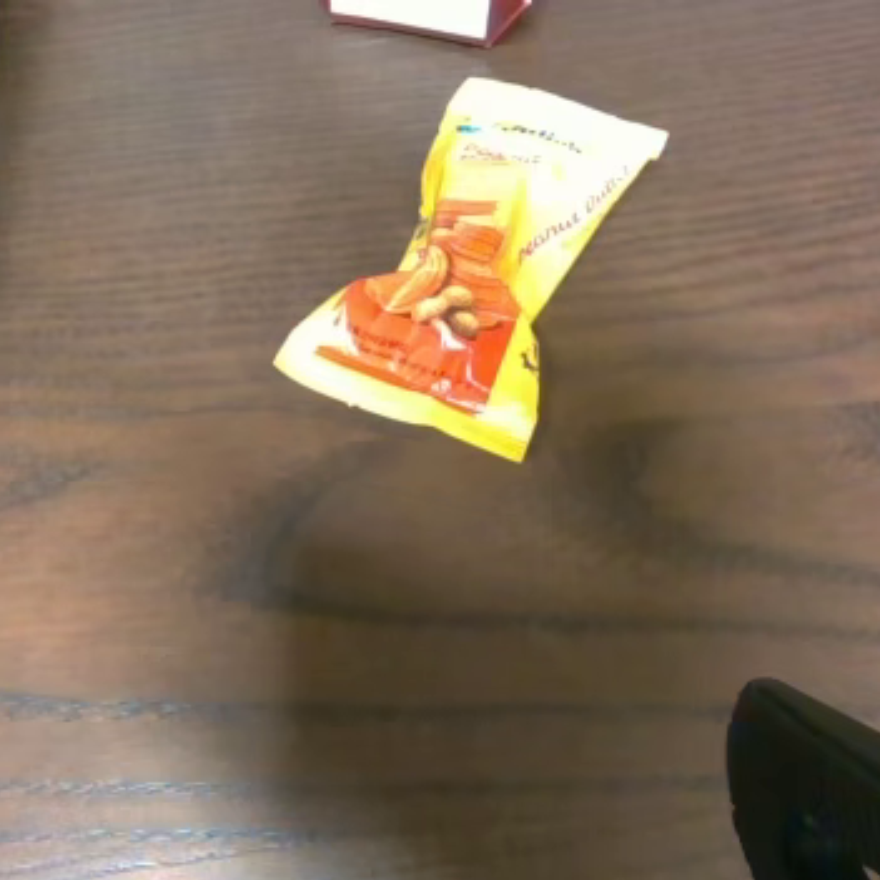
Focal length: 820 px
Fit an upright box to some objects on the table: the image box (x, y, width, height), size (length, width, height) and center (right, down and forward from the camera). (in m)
1. yellow snack packet: [276, 78, 391, 383], [0.121, 0.062, 0.038], [0.013, -0.052, 0.226] m

